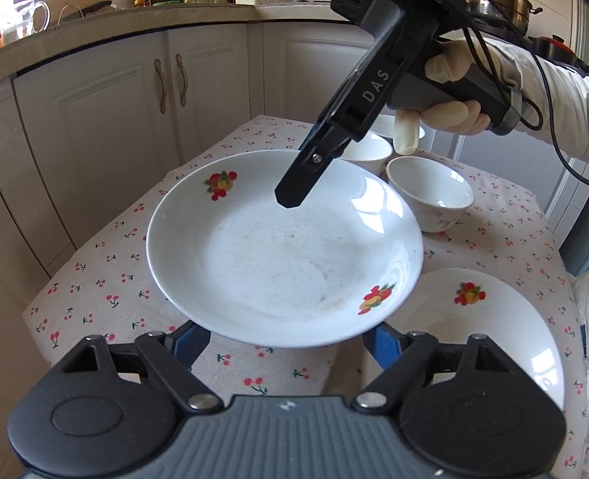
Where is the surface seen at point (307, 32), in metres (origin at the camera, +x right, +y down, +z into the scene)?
(0.045, -0.641, 0.718)

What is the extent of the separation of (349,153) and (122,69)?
19.57 inches

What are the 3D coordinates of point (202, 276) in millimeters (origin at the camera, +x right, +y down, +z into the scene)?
(-56, 22, 168)

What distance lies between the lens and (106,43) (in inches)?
14.48

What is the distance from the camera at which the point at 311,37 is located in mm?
727

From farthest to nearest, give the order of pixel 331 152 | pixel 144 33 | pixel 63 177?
1. pixel 144 33
2. pixel 63 177
3. pixel 331 152

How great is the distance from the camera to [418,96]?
17.1 cm

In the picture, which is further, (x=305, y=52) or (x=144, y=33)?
(x=305, y=52)

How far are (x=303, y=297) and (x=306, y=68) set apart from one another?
86.8 cm

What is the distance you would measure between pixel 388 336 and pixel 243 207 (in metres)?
0.144

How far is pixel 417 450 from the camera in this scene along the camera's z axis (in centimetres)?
4.1

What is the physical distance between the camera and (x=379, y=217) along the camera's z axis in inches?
7.45

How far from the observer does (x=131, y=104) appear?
1.658 ft

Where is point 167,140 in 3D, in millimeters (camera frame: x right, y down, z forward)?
(-326, -258, 655)

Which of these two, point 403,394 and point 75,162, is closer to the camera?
point 403,394

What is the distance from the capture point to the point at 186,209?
0.189m

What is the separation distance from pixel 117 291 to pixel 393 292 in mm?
240

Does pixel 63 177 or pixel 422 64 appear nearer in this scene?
pixel 422 64

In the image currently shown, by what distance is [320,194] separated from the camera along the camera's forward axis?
21.7 cm

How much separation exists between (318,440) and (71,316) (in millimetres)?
273

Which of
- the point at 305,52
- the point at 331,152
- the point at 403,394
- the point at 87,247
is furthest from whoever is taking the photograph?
the point at 305,52

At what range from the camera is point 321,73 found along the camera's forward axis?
2.624 feet

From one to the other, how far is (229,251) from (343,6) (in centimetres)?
21.3
